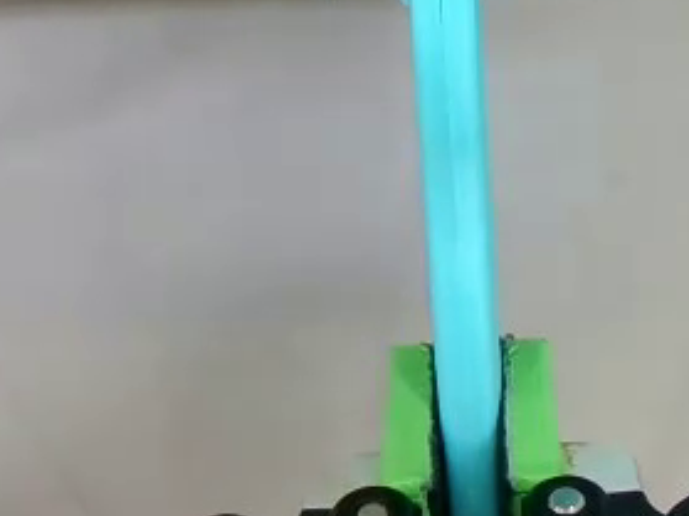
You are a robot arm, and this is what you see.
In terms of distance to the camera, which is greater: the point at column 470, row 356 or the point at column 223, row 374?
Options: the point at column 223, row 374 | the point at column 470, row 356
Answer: the point at column 223, row 374
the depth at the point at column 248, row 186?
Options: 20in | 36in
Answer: 20in
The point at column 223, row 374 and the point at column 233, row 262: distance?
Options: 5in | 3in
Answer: 3in
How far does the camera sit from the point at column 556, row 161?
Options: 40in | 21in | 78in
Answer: 21in
